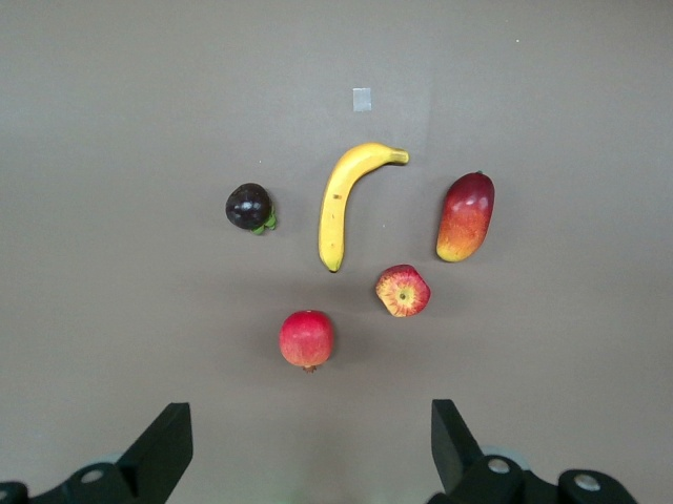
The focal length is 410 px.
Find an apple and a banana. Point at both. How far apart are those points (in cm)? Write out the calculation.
Apple: at (403, 289), depth ≈ 53.5 cm
Banana: at (368, 156), depth ≈ 53.3 cm
Gap across the image ≈ 17.9 cm
Depth gap = 53.5 - 53.3 = 0.2 cm
Straight-line distance = √(gap across the image² + depth gap²) = √(17.9² + 0.2²) = 17.9 cm
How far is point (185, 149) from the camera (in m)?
0.570
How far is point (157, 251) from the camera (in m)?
0.598
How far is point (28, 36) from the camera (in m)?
0.551
